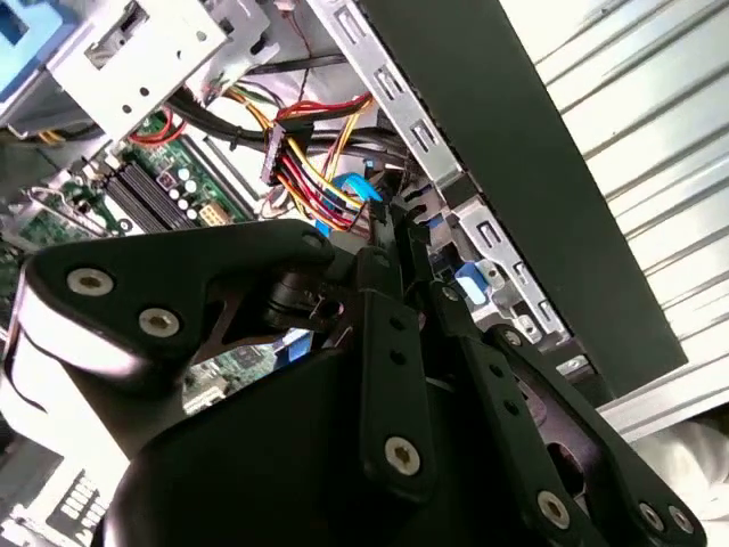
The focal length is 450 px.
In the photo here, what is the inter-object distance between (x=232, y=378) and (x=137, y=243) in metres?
0.358

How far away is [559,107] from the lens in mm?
319

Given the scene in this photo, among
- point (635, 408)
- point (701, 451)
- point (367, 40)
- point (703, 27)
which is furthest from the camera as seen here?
point (701, 451)

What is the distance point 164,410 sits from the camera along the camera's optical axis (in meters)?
0.070

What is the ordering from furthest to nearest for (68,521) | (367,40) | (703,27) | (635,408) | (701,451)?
(701,451) → (635,408) → (68,521) → (703,27) → (367,40)

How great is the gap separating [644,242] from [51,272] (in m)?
0.404

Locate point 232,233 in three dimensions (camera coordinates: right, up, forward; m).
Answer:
(-0.029, 0.008, 0.099)

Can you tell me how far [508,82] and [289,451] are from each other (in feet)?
0.451

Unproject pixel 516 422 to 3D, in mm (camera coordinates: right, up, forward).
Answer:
(28, -28, 82)

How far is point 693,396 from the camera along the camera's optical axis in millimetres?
430

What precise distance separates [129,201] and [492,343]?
1.012ft

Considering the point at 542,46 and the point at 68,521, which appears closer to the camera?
the point at 542,46

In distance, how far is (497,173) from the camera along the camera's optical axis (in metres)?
0.165

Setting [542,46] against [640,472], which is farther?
[542,46]

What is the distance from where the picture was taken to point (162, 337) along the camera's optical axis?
0.221 ft

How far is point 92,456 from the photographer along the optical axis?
66 millimetres

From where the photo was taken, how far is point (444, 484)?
7.1cm

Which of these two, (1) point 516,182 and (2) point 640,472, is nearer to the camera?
(2) point 640,472

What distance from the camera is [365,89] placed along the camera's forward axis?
0.309 meters

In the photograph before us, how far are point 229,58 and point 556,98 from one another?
22.1 cm

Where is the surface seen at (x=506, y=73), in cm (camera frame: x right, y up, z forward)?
(4.8, 6.6, 14.9)

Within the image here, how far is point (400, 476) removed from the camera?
60 mm
